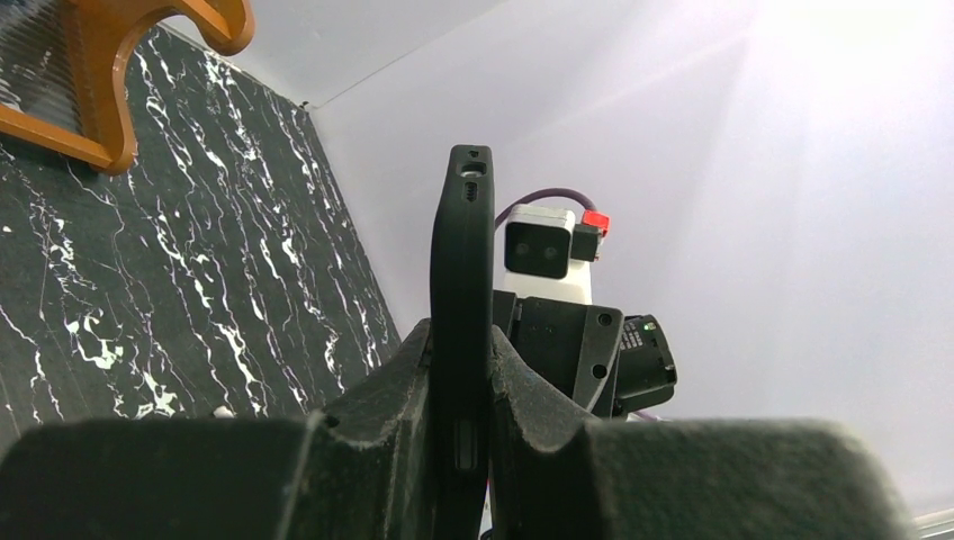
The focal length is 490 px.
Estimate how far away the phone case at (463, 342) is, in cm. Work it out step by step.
True span: about 1.2 cm
Opposite edges: (429, 341), (490, 343)
Apparent span = sqrt((490 - 429)^2 + (343 - 341)^2) = 61 px
Distance from the camera = focal length * true span / apparent span = 490 * 1.2 / 61 = 9.6 cm
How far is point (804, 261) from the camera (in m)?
0.728
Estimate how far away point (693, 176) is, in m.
0.766
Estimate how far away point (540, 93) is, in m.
0.828
